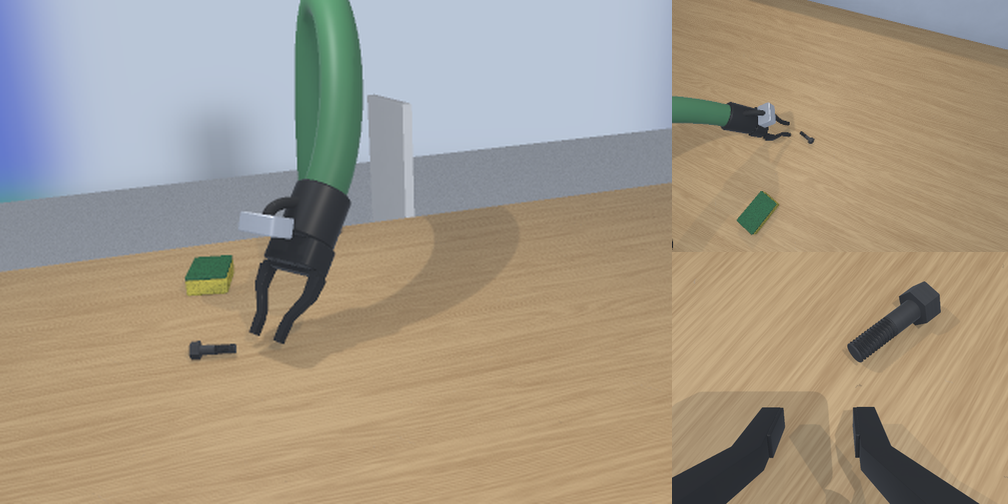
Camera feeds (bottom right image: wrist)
**Question:** to reach the bolt the gripper should move how much each direction in its frame
Measure in cm.
**Answer:** right 4.6 cm, up 4.3 cm, forward 3.3 cm

